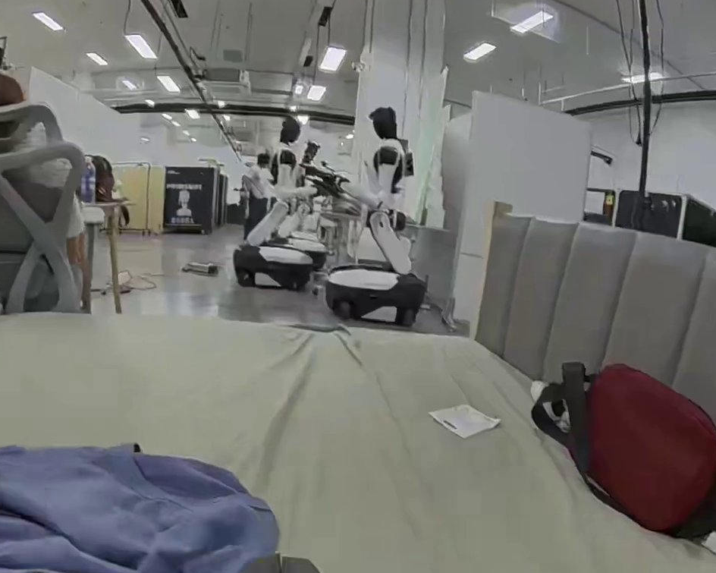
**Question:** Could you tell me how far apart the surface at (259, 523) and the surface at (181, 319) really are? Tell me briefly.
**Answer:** Around 75.4cm, point to point.

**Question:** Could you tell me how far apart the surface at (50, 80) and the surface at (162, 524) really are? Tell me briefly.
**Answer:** Around 779.0cm, point to point.

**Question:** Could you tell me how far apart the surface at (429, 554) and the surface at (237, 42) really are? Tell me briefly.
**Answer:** Around 823.6cm, point to point.

